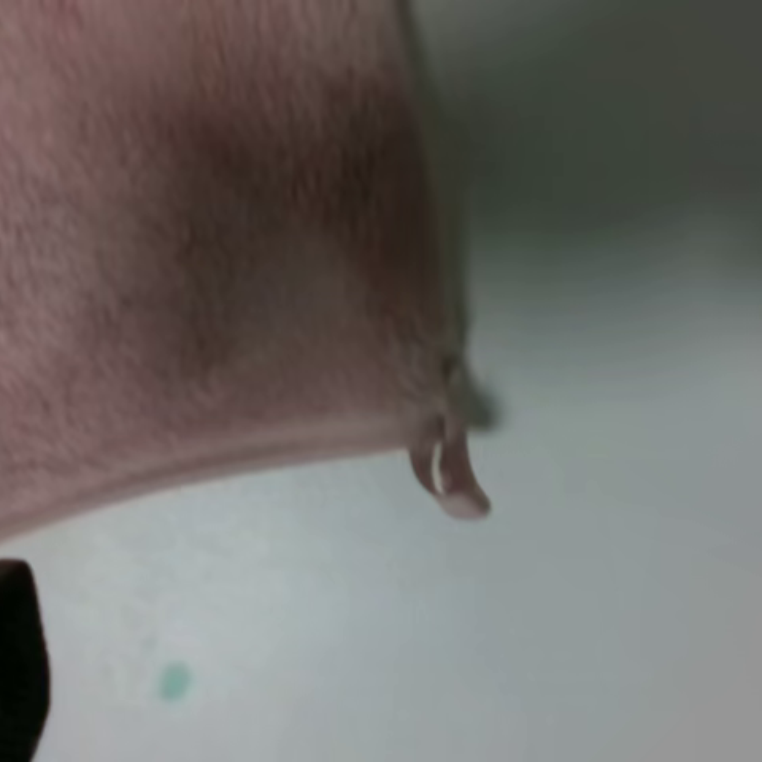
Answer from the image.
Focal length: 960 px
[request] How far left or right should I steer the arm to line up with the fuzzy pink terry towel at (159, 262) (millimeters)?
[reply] left 45
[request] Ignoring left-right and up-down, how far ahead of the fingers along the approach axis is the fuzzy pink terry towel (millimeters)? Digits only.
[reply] 68
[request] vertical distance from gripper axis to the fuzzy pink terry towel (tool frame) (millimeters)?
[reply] up 28
